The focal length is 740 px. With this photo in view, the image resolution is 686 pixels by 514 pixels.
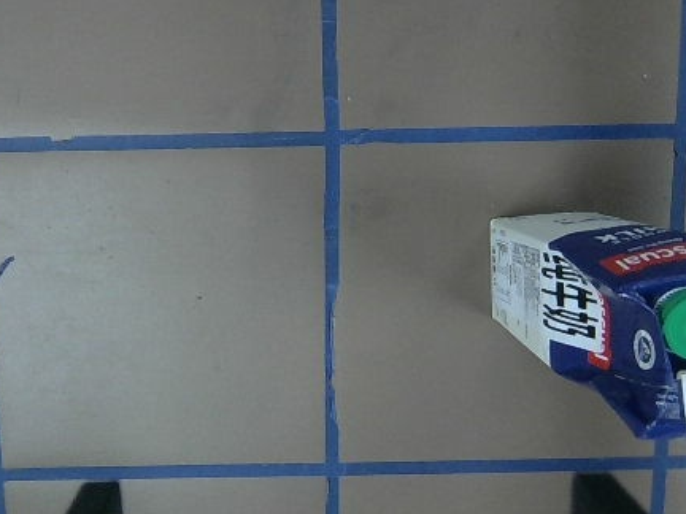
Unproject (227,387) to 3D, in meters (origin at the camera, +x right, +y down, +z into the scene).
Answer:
(-0.082, 0.093, 0.527)

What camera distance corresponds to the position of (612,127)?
511 millimetres

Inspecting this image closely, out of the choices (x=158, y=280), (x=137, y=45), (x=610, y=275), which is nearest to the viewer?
(x=610, y=275)

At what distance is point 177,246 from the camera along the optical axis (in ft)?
1.654

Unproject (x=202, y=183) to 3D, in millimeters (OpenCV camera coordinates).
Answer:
(-96, -50, 497)

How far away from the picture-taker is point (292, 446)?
53.9cm

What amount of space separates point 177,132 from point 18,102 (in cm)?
10.8

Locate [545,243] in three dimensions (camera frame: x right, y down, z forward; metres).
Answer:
(0.111, -0.008, 0.418)

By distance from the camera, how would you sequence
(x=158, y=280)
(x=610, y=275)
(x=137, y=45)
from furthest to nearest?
(x=158, y=280), (x=137, y=45), (x=610, y=275)

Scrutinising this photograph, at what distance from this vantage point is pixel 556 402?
21.52 inches

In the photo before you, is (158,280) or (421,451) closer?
(158,280)

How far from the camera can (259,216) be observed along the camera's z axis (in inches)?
19.86

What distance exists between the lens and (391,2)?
0.484m

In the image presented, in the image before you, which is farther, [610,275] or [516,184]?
[516,184]

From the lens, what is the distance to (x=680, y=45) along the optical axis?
0.503 metres

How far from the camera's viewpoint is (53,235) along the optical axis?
19.54 inches

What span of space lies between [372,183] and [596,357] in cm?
19.0

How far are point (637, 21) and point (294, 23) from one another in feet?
0.745

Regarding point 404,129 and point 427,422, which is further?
point 427,422

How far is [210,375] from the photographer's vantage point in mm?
524

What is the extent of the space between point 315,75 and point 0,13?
0.212 metres

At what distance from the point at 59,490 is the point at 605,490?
0.485 m

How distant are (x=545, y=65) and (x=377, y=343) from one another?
0.221 m
